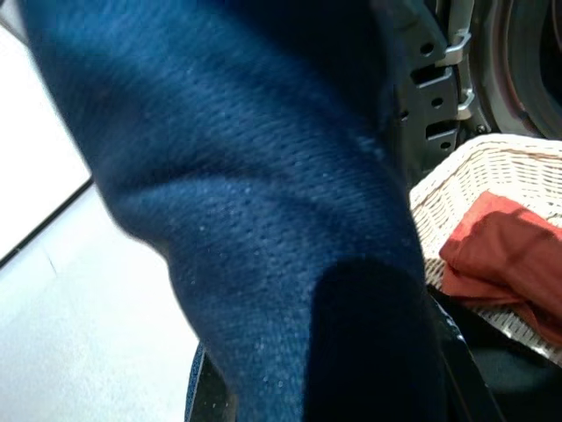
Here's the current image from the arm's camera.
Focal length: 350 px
For this image, determine the depth of the spot at pixel <92, 354>. 913 mm.
How far does the spot at pixel <488, 127> lie from the point of view of this shot? 354 mm.
In this picture, how far from the camera is the spot at pixel <464, 68>? 307 mm.
what is distance between the spot at pixel <1, 243> and the spot at pixel <92, 354> 972 mm.
